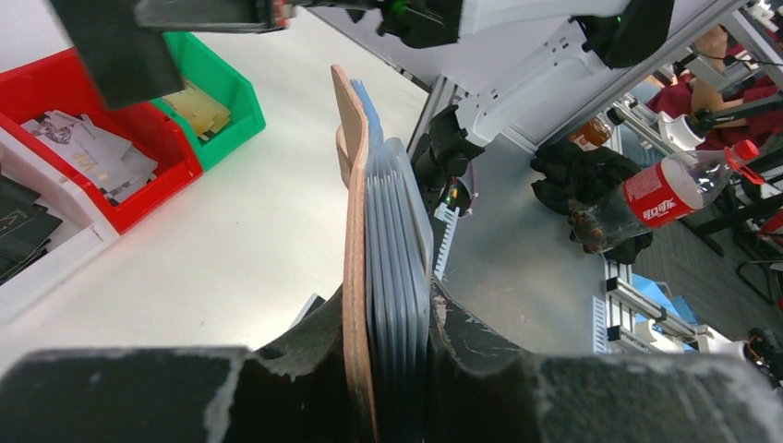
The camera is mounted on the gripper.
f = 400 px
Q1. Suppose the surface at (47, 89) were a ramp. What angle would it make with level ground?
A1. About 84 degrees

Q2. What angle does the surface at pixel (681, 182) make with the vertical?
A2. About 65 degrees

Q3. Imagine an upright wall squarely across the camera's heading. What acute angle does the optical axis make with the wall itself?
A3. About 39 degrees

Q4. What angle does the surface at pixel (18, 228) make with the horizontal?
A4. About 2 degrees

